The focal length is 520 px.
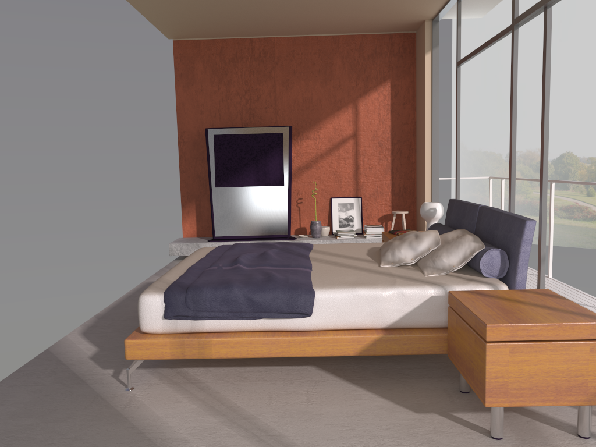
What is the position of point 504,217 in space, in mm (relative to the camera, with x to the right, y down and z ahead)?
(1349, -36, 3375)

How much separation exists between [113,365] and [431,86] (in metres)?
5.34

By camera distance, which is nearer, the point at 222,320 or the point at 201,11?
the point at 222,320

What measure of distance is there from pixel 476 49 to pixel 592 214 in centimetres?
1859

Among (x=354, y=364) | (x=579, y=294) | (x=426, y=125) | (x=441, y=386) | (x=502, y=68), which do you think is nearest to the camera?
(x=441, y=386)

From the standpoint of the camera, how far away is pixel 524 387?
233 cm

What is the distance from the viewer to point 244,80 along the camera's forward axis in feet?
24.5

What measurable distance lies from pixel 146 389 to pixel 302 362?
0.99 metres

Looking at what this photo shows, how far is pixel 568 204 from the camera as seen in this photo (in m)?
21.3

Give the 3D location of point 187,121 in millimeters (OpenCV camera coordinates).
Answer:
(-1623, -1495, 7555)

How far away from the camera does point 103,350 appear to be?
12.3 feet

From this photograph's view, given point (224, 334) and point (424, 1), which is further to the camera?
point (424, 1)

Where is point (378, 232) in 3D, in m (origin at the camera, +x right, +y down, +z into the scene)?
(1.12, 0.12, 7.14)

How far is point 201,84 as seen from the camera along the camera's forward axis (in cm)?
749

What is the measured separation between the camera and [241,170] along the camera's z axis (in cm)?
719

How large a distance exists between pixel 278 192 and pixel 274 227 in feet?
1.61

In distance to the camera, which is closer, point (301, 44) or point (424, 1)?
point (424, 1)

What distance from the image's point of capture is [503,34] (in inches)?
177

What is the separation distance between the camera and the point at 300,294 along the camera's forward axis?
3002 mm

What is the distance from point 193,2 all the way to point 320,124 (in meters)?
2.51

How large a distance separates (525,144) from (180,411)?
22.5 metres

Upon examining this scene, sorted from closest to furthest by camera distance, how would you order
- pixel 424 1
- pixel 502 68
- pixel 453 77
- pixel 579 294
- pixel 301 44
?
pixel 579 294
pixel 424 1
pixel 301 44
pixel 502 68
pixel 453 77

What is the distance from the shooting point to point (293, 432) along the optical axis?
2.52 meters
